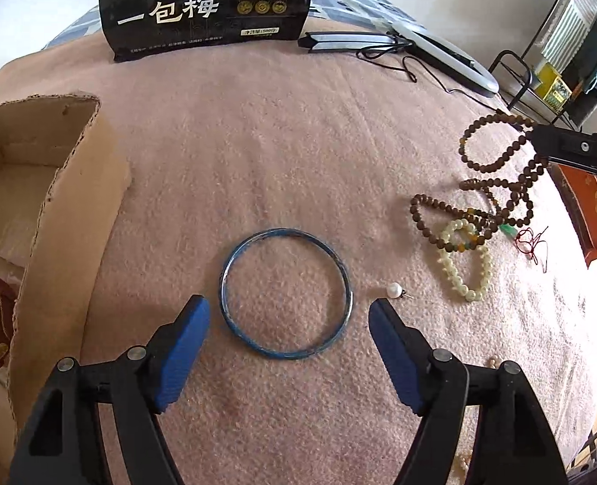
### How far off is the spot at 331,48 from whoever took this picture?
About 10.0 inches.

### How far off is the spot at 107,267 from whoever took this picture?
About 4.7 inches.

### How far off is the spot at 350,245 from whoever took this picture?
About 6.1 inches.

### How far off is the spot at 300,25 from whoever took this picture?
About 9.6 inches.

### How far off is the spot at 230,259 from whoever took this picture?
About 5.3 inches.

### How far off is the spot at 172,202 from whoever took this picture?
About 5.7 inches.

